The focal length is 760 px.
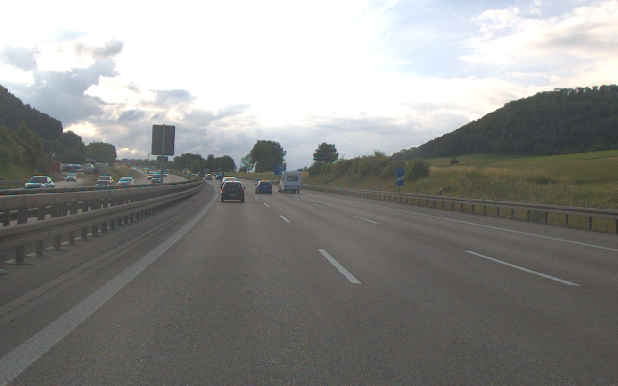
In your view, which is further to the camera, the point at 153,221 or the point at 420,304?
the point at 153,221

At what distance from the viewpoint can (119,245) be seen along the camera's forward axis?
1699 centimetres

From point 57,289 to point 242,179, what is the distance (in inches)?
1619

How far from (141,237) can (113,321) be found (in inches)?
469

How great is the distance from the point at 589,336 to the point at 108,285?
6375mm

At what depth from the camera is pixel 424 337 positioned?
7735 mm

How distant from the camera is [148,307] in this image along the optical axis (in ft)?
29.6

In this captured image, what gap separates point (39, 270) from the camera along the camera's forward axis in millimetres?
12019

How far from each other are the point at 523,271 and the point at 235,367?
334 inches

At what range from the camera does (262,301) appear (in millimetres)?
9585

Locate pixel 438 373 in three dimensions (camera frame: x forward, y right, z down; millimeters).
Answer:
(6195, 1036, 1383)

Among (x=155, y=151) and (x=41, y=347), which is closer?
(x=41, y=347)

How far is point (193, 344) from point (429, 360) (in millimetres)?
2137

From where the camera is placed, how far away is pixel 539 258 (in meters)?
15.9

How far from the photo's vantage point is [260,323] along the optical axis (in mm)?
8116

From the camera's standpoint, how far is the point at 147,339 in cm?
735

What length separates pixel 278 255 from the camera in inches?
611

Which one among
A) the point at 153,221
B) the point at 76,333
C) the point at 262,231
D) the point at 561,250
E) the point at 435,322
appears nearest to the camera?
the point at 76,333

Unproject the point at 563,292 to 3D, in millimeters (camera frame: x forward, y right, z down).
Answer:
(11068, 3627, 1350)

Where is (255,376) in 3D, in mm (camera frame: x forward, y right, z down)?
(5926, -415, 1364)

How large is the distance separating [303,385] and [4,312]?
4305mm

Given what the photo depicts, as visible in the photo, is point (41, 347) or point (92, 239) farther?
point (92, 239)

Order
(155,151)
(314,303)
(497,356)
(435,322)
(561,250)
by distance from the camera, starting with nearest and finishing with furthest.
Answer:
(497,356)
(435,322)
(314,303)
(561,250)
(155,151)
